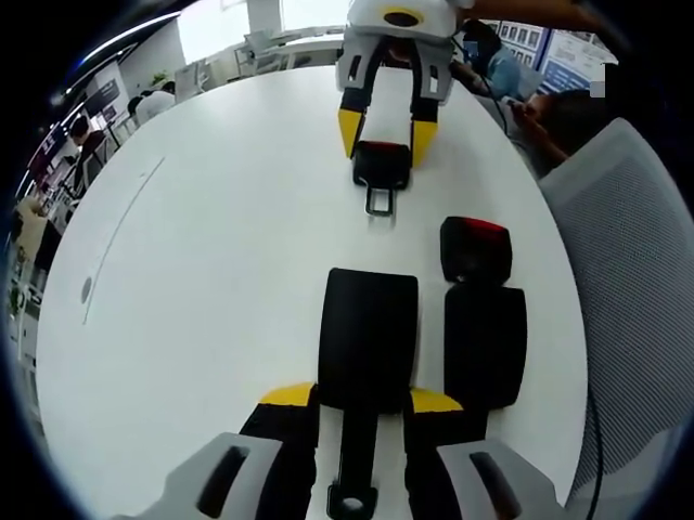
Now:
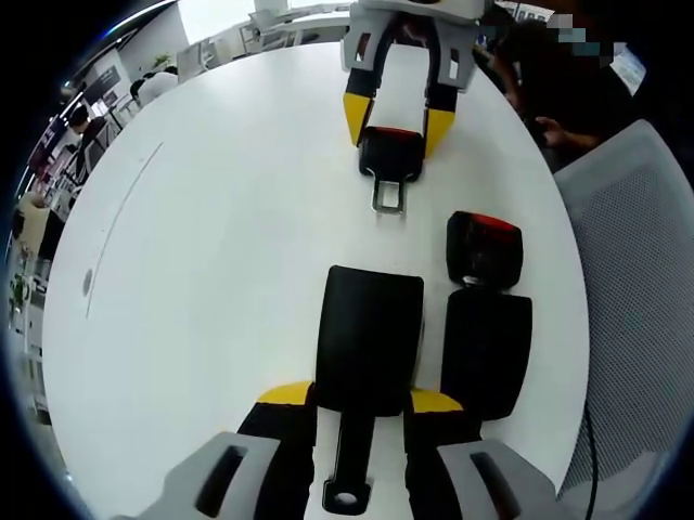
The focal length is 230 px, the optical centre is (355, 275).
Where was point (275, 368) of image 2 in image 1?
[276, 371]
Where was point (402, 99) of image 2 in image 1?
[390, 113]
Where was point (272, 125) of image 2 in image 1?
[267, 140]
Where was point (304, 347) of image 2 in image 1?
[304, 348]
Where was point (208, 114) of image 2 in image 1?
[204, 130]
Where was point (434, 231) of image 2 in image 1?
[425, 232]
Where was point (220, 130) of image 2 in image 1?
[217, 145]
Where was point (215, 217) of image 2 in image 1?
[213, 226]
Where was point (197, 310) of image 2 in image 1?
[196, 316]
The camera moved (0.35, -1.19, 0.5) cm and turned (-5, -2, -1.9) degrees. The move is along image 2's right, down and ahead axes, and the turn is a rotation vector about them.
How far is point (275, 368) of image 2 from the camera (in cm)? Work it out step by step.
In image 1: (276, 371)
Lens distortion: too large to triangulate
Depth ≈ 12.8 cm
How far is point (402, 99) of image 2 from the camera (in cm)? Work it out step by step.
In image 1: (390, 113)
Lens distortion: too large to triangulate
Depth ≈ 21.5 cm
